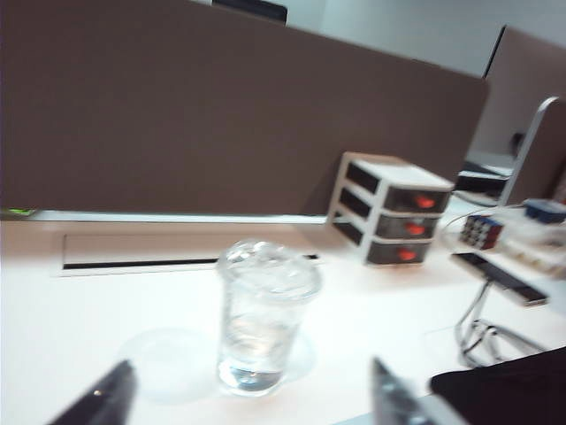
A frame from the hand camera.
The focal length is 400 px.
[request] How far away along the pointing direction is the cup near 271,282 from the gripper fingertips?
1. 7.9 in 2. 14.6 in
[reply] 1
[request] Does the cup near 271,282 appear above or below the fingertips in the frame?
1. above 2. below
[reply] 1
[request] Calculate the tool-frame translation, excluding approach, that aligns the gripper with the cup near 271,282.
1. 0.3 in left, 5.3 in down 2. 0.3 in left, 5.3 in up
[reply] 1
